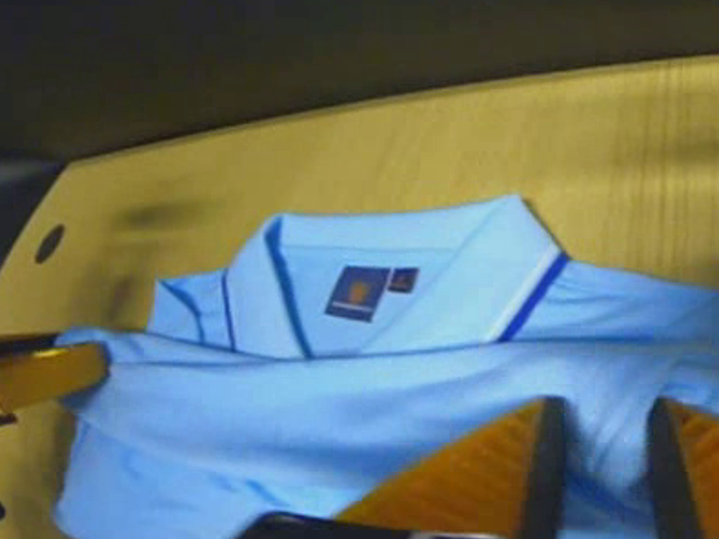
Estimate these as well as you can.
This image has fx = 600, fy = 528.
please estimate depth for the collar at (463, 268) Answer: 9.3 in
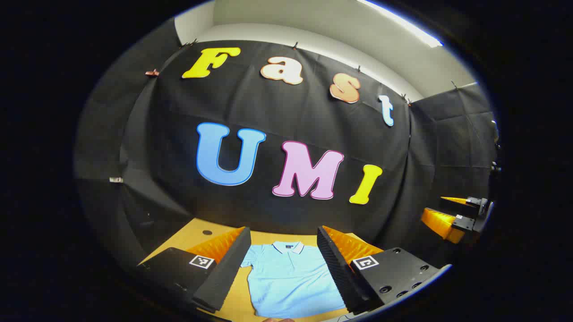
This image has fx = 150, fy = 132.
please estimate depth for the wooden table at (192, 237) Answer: 20.5 in
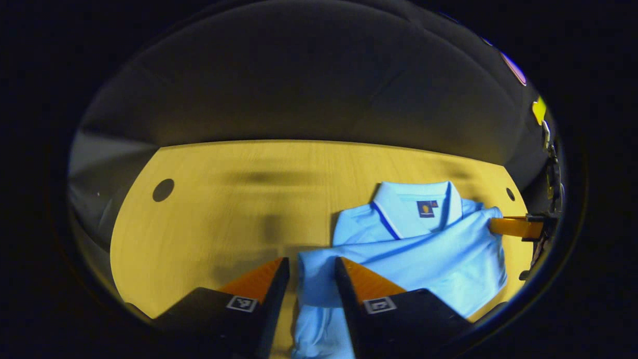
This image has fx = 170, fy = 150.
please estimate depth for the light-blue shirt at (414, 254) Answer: 5.7 in
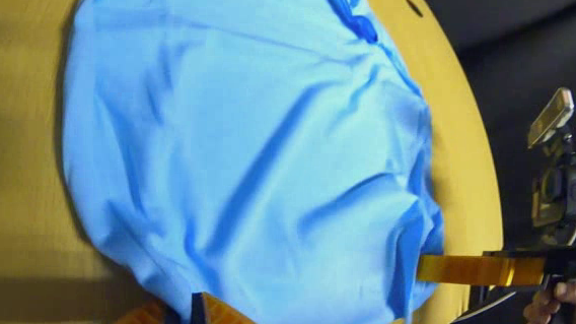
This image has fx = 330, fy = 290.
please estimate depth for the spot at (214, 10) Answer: 8.8 in
